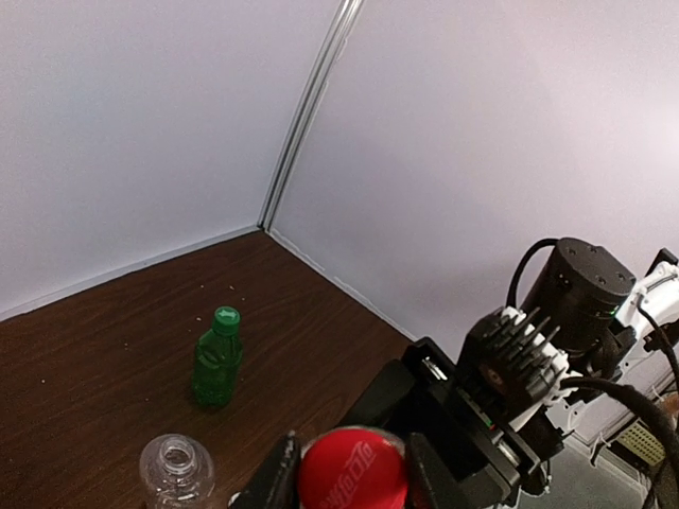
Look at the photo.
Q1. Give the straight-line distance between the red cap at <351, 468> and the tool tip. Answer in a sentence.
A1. It measures 0.5 inches.

